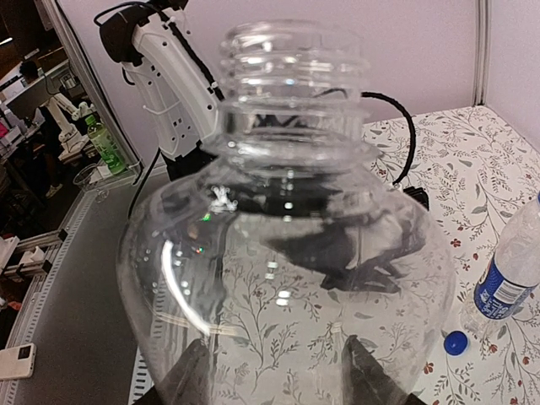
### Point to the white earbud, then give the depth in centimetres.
not visible

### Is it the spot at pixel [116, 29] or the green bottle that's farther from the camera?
the green bottle

